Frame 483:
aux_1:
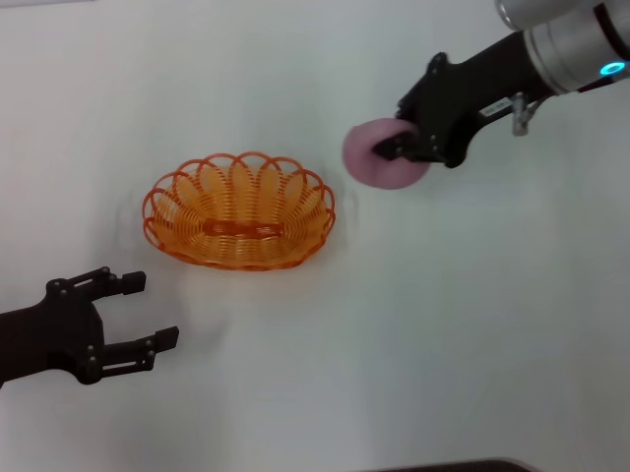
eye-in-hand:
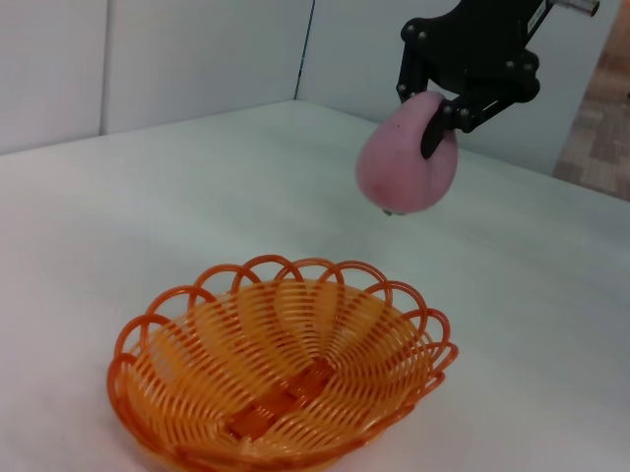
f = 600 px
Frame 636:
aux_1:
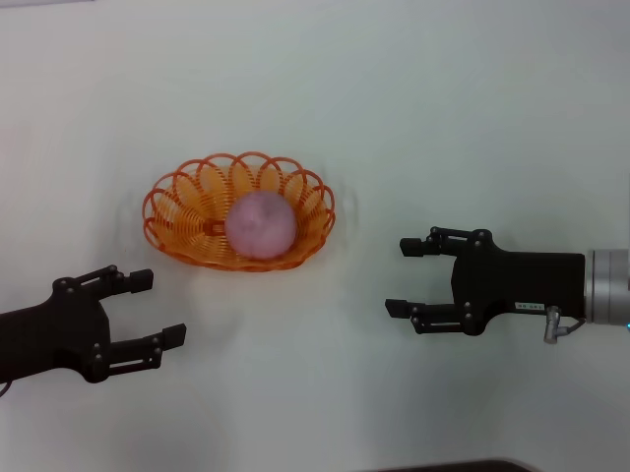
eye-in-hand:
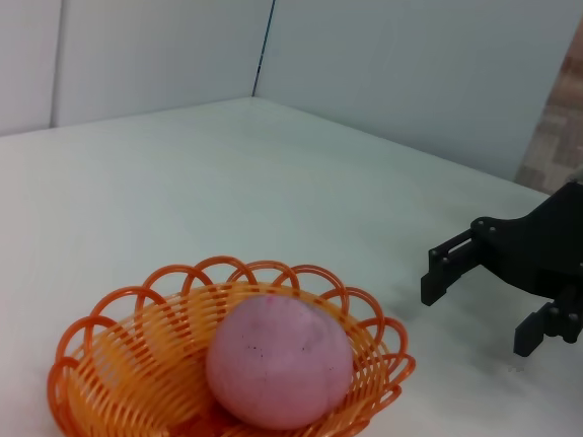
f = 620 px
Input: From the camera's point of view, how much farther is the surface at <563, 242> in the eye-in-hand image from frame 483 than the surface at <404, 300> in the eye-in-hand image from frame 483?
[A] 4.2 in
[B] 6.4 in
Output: [B]
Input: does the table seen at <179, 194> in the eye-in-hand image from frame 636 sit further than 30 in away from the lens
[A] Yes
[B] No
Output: [B]
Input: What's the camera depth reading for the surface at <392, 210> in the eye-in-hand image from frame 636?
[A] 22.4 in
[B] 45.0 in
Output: [A]
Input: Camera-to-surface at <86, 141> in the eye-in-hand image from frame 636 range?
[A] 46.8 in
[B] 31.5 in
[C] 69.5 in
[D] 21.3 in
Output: [D]
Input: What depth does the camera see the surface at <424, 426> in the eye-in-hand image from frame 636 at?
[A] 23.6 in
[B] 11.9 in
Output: [B]
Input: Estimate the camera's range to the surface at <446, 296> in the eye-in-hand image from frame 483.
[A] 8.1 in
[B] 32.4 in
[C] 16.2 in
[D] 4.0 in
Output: [C]
